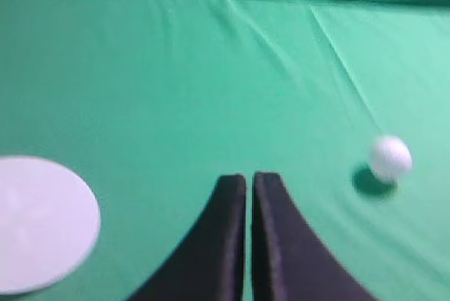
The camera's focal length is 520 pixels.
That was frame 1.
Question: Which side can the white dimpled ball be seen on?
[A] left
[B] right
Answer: [B]

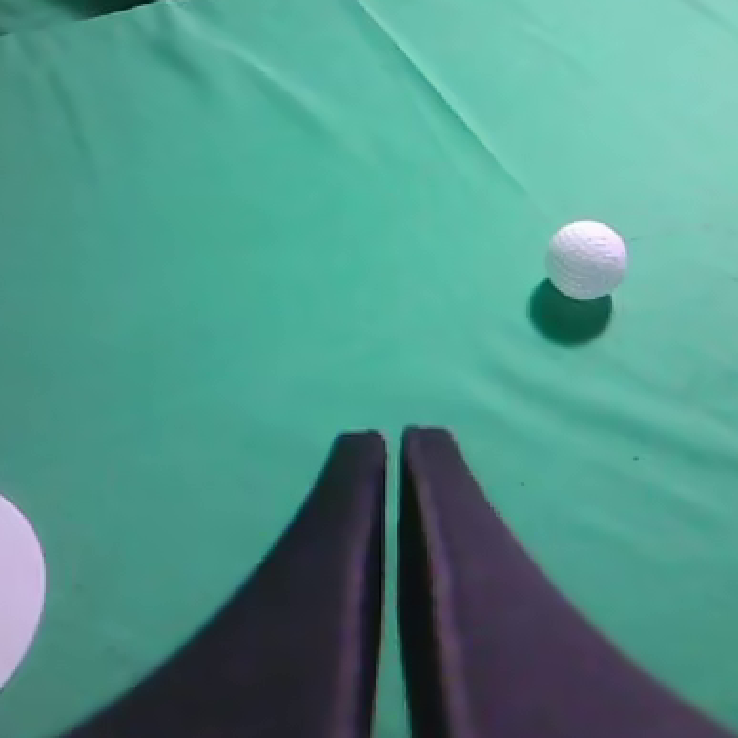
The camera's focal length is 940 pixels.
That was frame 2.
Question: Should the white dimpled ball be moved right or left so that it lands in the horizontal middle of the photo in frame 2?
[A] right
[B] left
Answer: [B]

